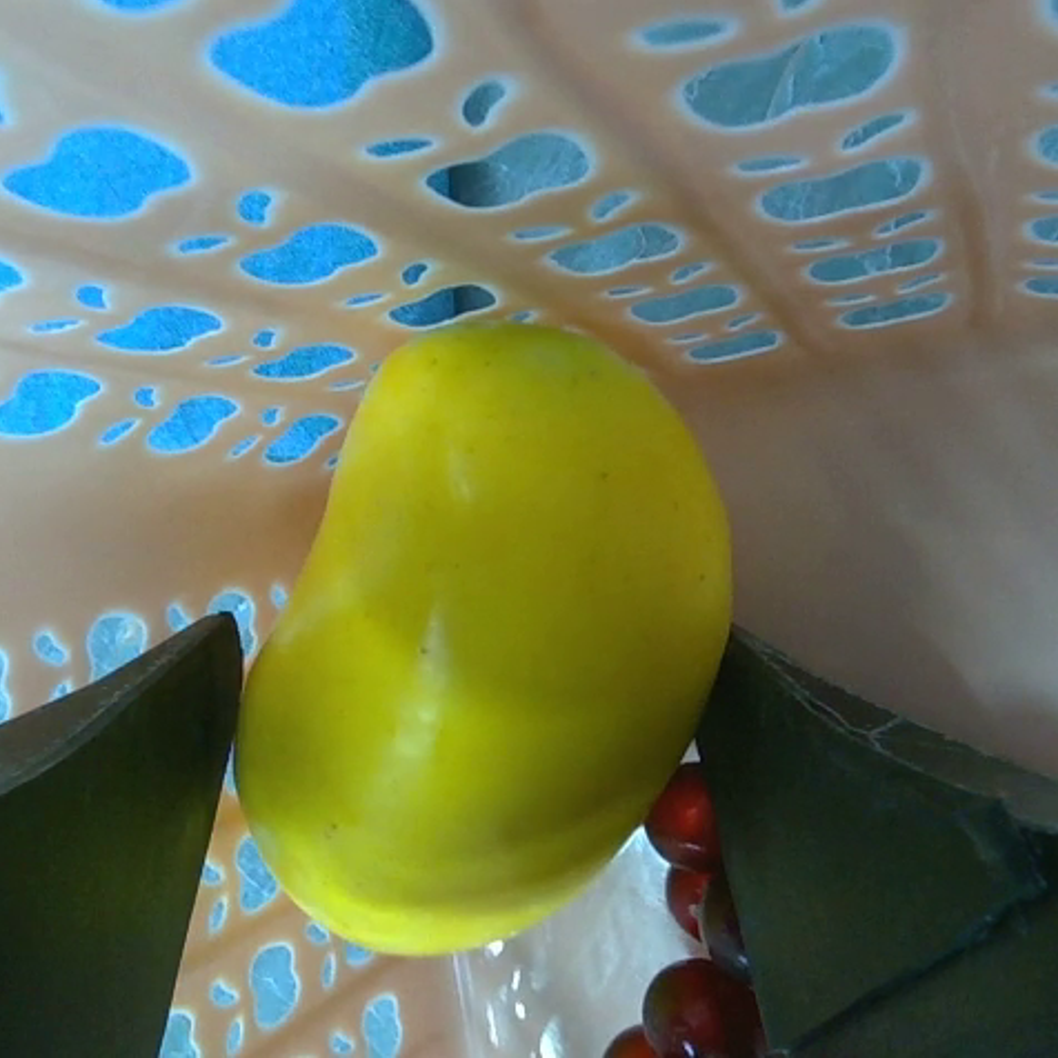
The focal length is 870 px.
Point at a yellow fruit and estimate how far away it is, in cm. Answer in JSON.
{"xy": [483, 670], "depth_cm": 10.0}
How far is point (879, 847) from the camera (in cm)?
8.0
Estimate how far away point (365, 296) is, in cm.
9.4
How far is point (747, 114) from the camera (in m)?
0.064
